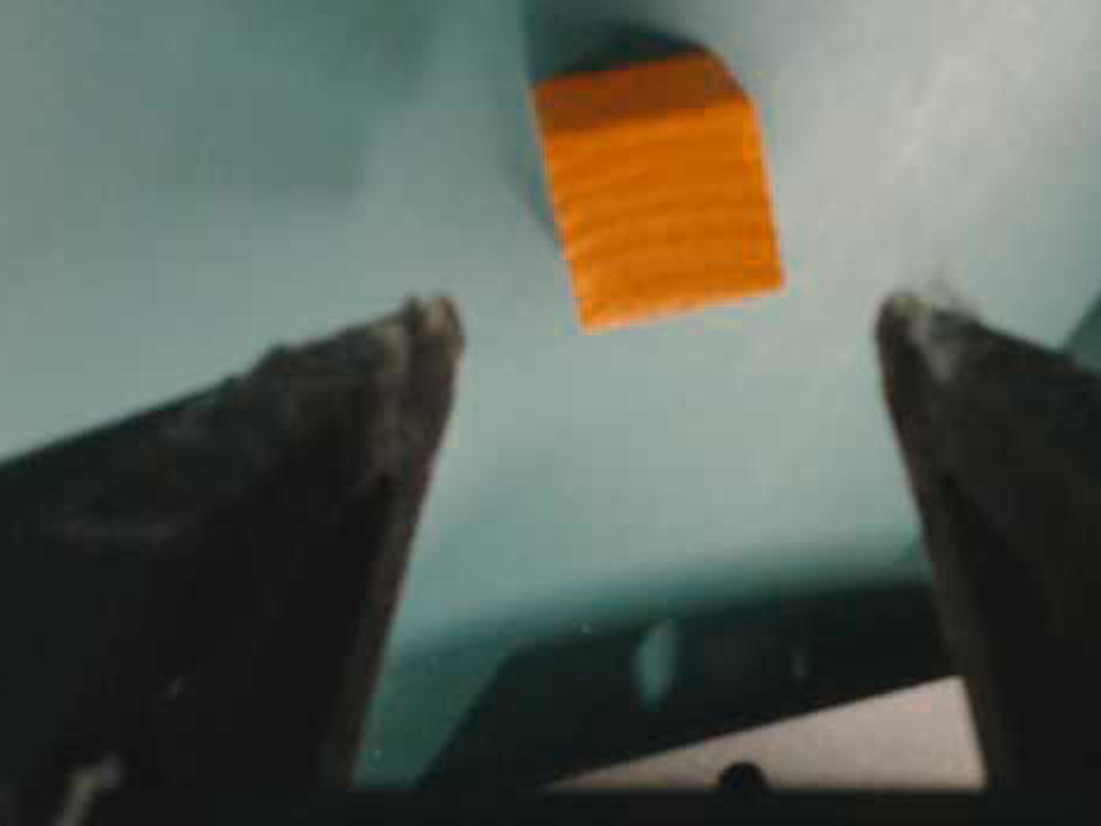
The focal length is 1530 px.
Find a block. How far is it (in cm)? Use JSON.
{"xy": [654, 166], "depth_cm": 17.9}
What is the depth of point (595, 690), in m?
0.23
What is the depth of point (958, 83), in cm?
20.6
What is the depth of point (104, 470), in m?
0.10
